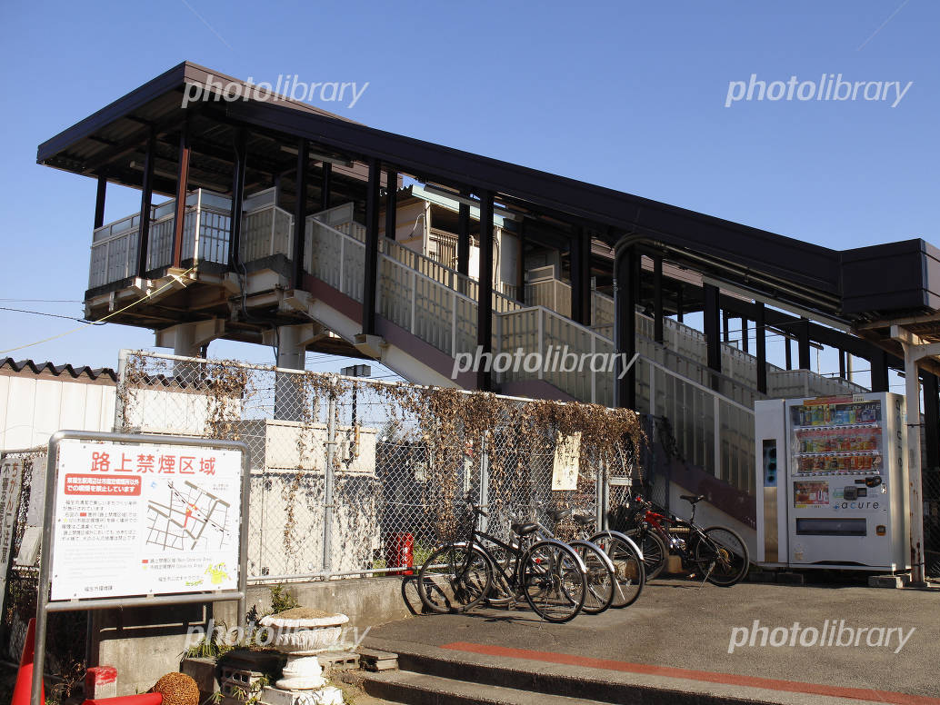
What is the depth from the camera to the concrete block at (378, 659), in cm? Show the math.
Edge pixels: (359, 658), (398, 664)
Actual size across the view ≈ 31.8 cm
Size in pixels = √((398 - 359)² + (664 - 658)²) = 39 px
Focal length ≈ 870 px
Distance = focal length · actual size / size in pixels = 870 · 31.8 / 39 = 709.4 cm
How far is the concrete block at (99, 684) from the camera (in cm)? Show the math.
Edge pixels: (101, 665), (101, 698)
Actual size across the view ≈ 23.7 cm
Size in pixels = 698 - 665 = 33 px
Distance = focal length · actual size / size in pixels = 870 · 23.7 / 33 = 624.8 cm
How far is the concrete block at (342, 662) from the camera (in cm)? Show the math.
Edge pixels: (321, 666), (359, 655)
Actual size across the view ≈ 31.3 cm
Size in pixels = √((359 - 321)² + (666 - 655)²) = 40 px
Distance = focal length · actual size / size in pixels = 870 · 31.3 / 40 = 680.8 cm
